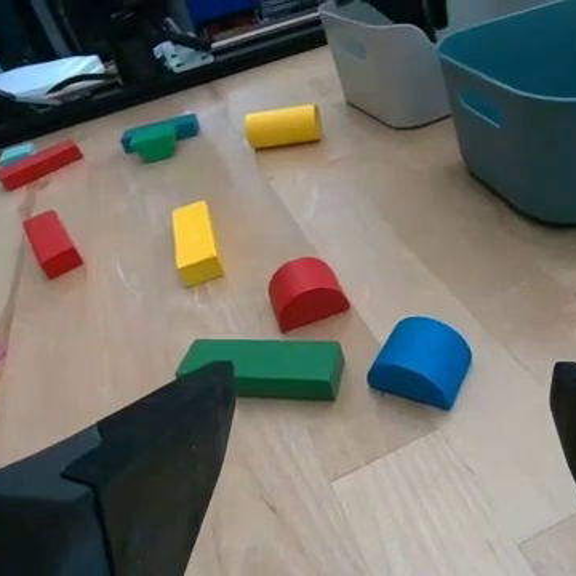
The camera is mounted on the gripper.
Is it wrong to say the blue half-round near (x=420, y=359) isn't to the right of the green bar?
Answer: yes
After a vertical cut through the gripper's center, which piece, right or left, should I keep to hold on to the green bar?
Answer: left
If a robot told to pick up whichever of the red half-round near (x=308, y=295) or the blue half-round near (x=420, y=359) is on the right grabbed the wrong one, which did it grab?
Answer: the red half-round
